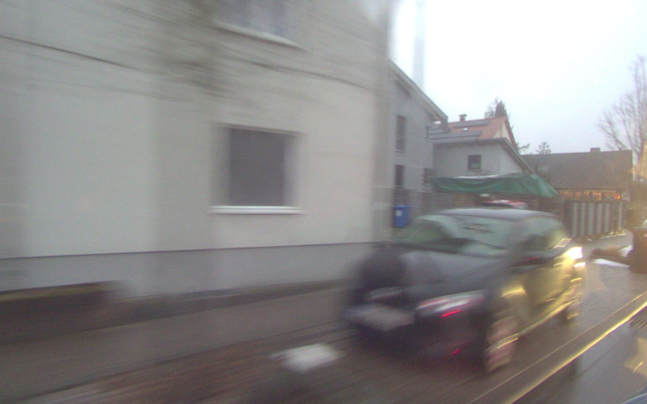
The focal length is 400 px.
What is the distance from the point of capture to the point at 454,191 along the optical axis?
1890 centimetres

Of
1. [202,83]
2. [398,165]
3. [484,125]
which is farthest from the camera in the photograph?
[484,125]

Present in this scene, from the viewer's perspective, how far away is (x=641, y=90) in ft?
39.9

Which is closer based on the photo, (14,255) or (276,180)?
(14,255)

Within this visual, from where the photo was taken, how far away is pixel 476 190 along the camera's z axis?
1830cm

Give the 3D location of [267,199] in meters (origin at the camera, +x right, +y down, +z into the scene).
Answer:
(-0.96, -0.04, 6.82)

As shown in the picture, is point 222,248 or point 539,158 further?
point 539,158

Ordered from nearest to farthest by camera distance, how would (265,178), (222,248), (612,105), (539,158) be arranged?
(222,248)
(265,178)
(612,105)
(539,158)

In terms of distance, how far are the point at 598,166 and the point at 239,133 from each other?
5435cm

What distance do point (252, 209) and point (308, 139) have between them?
1567 mm

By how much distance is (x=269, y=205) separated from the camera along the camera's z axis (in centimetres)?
683

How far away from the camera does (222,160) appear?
6384 millimetres

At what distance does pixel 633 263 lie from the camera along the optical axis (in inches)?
436

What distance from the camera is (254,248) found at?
6.58 m

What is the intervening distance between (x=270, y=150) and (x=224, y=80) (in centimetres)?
446

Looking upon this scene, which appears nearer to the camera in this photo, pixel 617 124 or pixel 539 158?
pixel 617 124

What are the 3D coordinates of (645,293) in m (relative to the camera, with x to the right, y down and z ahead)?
(5.72, 1.56, 7.40)

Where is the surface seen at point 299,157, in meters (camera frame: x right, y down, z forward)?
(-0.43, -0.76, 7.04)

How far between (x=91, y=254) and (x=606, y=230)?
21744mm

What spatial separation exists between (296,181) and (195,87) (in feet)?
15.4

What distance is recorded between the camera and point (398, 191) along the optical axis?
829 inches

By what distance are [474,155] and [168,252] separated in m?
25.8

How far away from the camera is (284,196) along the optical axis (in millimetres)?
7009
